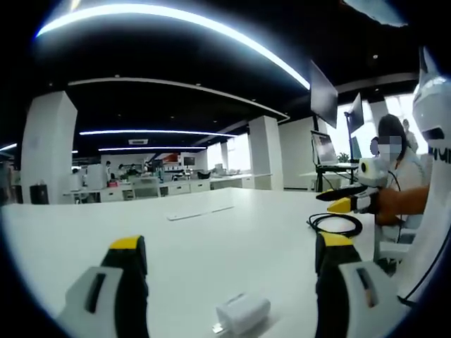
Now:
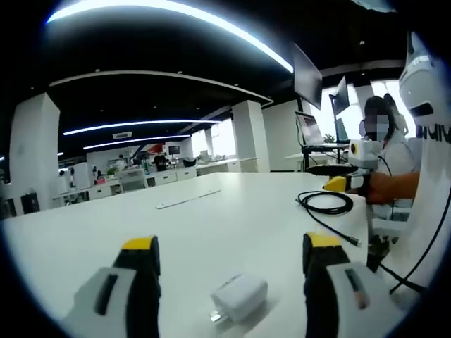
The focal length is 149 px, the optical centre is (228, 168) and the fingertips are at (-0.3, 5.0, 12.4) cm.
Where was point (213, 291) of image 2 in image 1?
[218, 305]
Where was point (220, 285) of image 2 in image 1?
[225, 301]
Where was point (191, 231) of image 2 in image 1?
[200, 246]
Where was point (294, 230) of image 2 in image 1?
[302, 252]
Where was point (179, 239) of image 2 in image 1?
[187, 252]
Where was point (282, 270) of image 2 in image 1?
[287, 290]
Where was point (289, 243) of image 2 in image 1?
[296, 265]
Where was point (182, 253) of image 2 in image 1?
[190, 266]
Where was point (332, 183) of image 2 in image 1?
[339, 204]
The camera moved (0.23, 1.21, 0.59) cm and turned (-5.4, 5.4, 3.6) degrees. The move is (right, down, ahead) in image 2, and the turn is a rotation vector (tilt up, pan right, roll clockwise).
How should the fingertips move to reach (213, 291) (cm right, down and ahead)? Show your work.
Same point in image 1: (218, 305)
Lens distortion: too large to triangulate
Depth by eye ~ 13.3 cm
Right of the camera ~ -1.9 cm
Down from the camera ~ 14.9 cm
Offset = (right, down, depth) - fingertips = (-1.9, 14.9, 13.3) - (-0.3, 5.0, 12.4) = (-1.6, 9.9, 0.9) cm
Between the fingers? no
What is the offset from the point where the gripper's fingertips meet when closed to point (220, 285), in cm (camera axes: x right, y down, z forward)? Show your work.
Same point in image 1: (225, 301)
Lens distortion: too large to triangulate
Depth by eye ~ 14.4 cm
Right of the camera ~ -1.1 cm
Down from the camera ~ 14.7 cm
Offset = (right, down, depth) - fingertips = (-1.1, 14.7, 14.4) - (-0.3, 5.0, 12.4) = (-0.8, 9.7, 2.0) cm
Between the fingers? no
